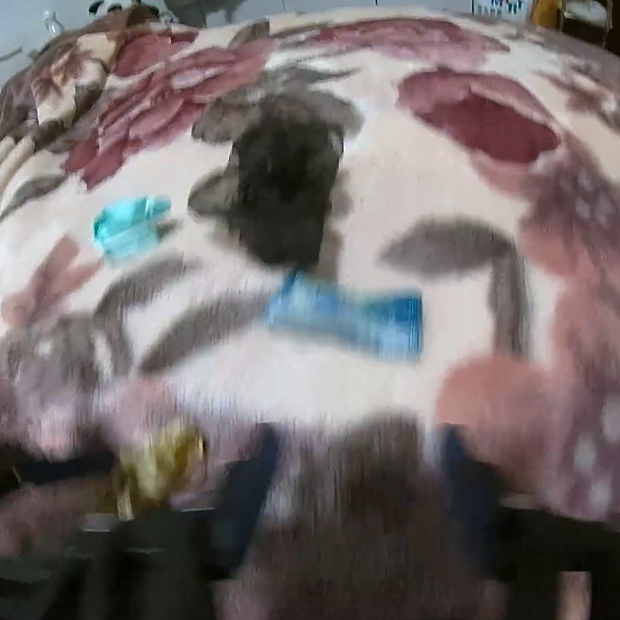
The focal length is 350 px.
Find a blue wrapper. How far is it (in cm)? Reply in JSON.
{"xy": [384, 324], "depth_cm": 16.8}
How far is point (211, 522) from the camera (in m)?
0.07
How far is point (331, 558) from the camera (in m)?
0.13
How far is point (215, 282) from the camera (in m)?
0.20
